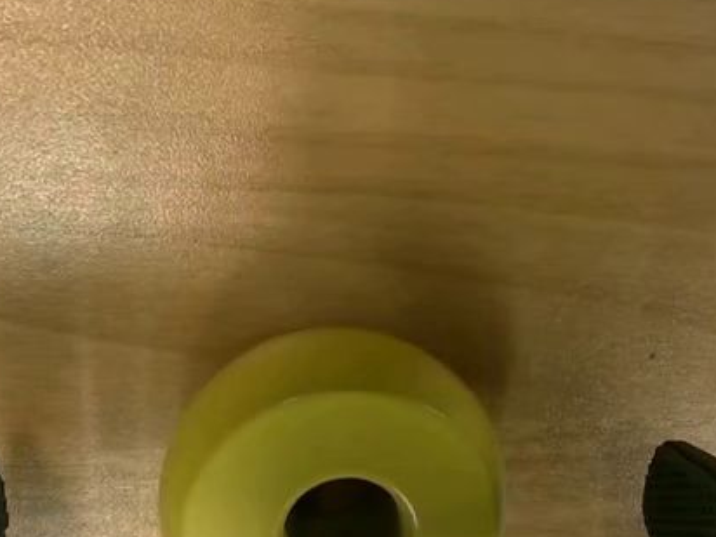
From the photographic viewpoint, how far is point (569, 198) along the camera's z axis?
103 millimetres

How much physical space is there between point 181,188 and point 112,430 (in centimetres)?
3.8

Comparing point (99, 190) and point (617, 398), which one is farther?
point (617, 398)

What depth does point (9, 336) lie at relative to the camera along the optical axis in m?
0.10

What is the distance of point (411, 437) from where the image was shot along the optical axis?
86 mm

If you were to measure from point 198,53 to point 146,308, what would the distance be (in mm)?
37

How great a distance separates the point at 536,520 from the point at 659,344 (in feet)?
0.12

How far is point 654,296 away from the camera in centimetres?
10.9

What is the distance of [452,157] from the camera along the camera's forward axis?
0.10 m

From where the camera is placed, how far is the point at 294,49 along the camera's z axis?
3.57 inches

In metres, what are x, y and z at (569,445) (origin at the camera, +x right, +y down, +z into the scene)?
(0.034, 0.029, 0.114)

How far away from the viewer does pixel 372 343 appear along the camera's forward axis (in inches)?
3.58

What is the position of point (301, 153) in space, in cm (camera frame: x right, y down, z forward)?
(-0.8, -1.6, 9.5)

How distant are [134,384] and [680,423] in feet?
0.29

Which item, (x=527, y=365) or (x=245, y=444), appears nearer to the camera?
(x=245, y=444)

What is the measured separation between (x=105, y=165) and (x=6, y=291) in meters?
0.02

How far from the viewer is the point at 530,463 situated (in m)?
0.11

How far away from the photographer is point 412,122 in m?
0.10

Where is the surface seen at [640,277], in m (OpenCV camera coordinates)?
(0.044, 0.001, 0.108)

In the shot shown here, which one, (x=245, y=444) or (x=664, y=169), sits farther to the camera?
(x=664, y=169)
